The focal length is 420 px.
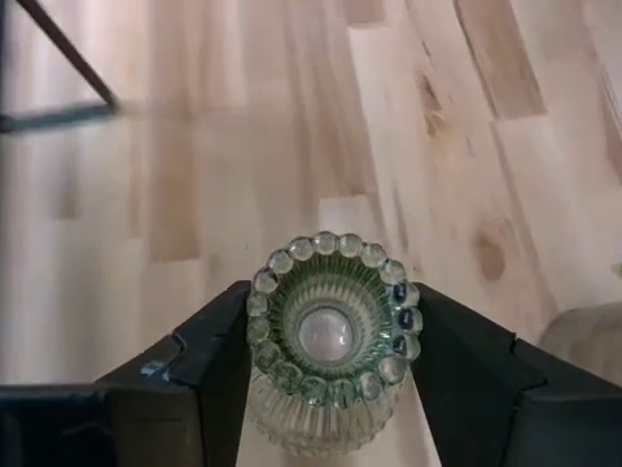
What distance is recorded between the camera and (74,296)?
0.954ft

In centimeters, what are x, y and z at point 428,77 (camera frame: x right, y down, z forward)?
(9.2, -12.3, 33.4)

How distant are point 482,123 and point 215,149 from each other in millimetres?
203

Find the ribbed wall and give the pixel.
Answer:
(264, 350)

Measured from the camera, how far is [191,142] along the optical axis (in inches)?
12.74

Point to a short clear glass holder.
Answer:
(328, 330)

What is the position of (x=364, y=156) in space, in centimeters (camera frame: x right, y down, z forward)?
(4.0, -5.7, 31.6)

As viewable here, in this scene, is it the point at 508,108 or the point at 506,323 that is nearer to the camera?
the point at 506,323

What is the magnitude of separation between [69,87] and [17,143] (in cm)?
6.2

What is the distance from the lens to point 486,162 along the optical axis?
31.2 cm

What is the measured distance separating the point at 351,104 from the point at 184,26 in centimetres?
16.2

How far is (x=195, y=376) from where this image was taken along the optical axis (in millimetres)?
61

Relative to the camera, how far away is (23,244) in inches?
11.91

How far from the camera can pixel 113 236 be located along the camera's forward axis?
0.303m

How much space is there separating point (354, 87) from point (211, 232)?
0.159 meters

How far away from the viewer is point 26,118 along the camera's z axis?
13.12 inches

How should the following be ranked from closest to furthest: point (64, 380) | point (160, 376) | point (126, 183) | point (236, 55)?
point (160, 376)
point (64, 380)
point (126, 183)
point (236, 55)

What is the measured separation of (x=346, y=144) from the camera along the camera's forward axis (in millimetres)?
319

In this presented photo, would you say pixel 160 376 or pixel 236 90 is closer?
pixel 160 376
